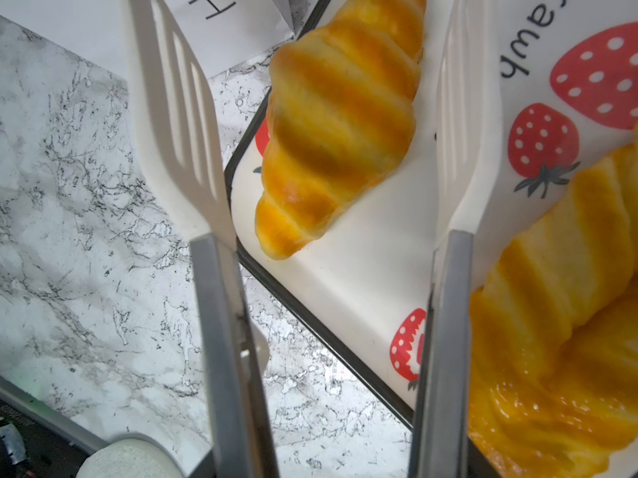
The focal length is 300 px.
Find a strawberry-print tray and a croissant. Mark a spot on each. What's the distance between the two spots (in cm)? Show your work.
Strawberry-print tray: at (592, 57), depth ~ 14.7 cm
Croissant: at (347, 73), depth ~ 13.5 cm
Gap across the image ~ 12.0 cm
Depth gap = 14.7 - 13.5 = 1.2 cm
Straight-line distance = sqrt(gap across the image**2 + depth gap**2) = sqrt(12.0**2 + 1.2**2) = 12.1 cm
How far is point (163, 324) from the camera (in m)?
0.238
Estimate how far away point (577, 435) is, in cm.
12.7
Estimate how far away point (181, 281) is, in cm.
23.1
